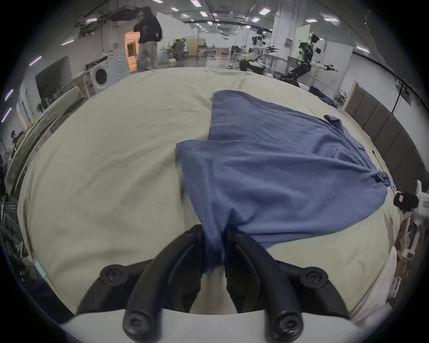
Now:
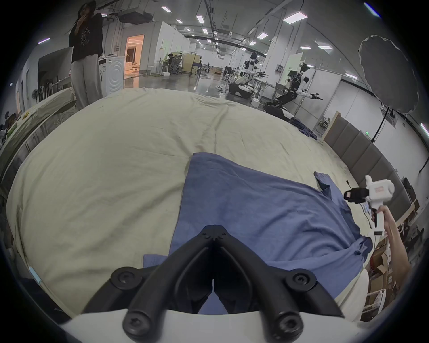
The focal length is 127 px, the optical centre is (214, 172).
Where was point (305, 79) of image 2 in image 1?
[318, 50]
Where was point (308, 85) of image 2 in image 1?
[321, 57]
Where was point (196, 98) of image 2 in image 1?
[210, 70]
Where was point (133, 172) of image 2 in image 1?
[152, 130]
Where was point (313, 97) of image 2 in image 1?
[328, 68]
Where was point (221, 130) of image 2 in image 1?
[244, 91]
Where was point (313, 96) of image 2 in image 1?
[328, 68]
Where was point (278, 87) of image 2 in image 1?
[290, 60]
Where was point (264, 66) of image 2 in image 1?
[272, 41]
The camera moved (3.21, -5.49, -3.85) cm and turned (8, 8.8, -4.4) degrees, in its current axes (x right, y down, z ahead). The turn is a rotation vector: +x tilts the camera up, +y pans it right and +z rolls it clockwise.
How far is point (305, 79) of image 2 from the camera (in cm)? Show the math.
In image 1: (318, 50)
Lens distortion: too large to triangulate
Depth by eye ≈ 153.3 cm
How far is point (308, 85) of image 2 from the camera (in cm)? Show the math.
In image 1: (321, 57)
Lens distortion: too large to triangulate
Depth by eye ≈ 222.4 cm
